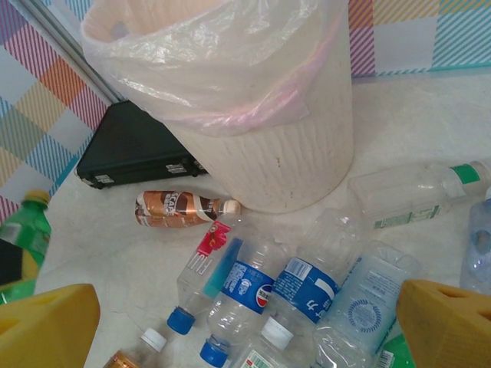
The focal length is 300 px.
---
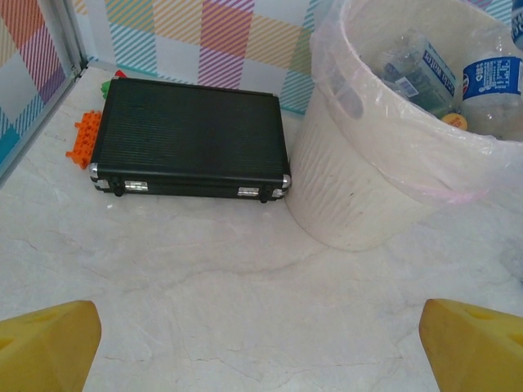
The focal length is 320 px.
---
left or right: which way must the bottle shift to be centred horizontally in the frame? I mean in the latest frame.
left
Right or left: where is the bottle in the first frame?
left
